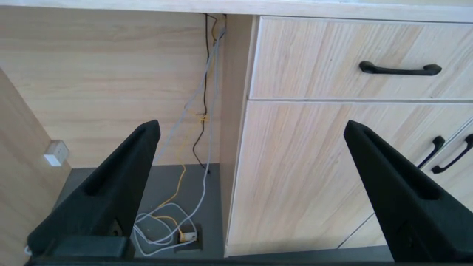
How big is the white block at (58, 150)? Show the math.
True size ≈ 10.4 cm
Endpoints: (51, 164), (63, 142)
Size in the image = √((63 − 51)² + (164 − 142)²) = 25 px
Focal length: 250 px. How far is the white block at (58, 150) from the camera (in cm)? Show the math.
Distance from the camera = focal length × true size ÷ size in the image = 250 × 10.4 ÷ 25 = 104.0 cm
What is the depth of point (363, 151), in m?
0.111
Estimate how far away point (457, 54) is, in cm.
34.4
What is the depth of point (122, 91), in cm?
94.6
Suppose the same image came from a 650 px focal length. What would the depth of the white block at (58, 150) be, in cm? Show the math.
Distance from the camera = focal length × true size ÷ size in the image = 650 × 10.4 ÷ 25 = 270.4 cm
